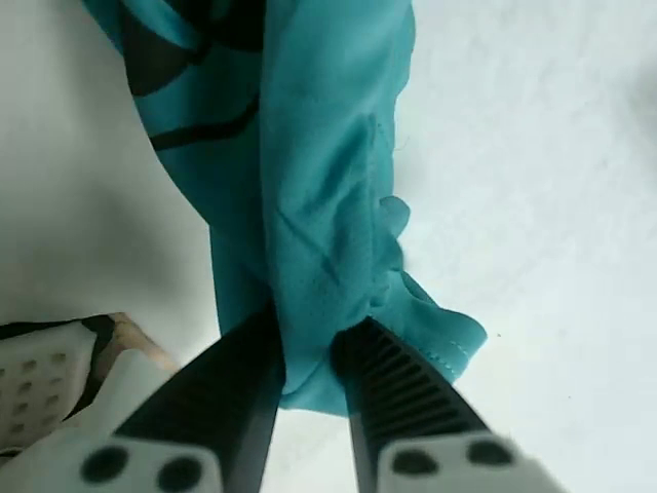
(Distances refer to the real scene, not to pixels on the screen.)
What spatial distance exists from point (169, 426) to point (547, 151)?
0.17 meters

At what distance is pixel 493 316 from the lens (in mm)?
209

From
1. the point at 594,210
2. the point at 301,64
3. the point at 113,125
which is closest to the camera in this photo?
the point at 301,64

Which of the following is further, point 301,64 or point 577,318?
point 577,318

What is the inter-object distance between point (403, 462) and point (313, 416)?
144mm

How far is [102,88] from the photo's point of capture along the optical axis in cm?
15.7

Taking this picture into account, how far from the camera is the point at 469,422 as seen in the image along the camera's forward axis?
8.5 centimetres

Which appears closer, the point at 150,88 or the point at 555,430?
the point at 150,88

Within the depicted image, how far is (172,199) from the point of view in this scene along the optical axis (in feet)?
0.56

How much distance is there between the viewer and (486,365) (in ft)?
0.71

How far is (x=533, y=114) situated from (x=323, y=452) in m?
0.17

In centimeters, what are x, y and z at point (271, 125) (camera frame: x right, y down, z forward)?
(-1.2, -2.6, 10.5)

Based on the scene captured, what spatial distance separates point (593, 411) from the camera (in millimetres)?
237

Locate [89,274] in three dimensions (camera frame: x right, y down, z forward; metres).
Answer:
(-0.087, 0.013, 0.174)

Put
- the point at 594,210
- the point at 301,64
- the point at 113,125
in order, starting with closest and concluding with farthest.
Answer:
the point at 301,64, the point at 113,125, the point at 594,210

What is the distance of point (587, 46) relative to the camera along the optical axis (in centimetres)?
17.6

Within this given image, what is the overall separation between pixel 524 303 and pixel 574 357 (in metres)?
0.04

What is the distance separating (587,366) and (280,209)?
194mm

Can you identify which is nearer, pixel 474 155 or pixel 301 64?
pixel 301 64

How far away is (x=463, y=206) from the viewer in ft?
0.62

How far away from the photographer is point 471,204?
7.50 inches

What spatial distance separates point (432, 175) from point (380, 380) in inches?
4.12

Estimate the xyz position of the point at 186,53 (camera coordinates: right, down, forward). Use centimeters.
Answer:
(-3.3, -4.5, 11.4)
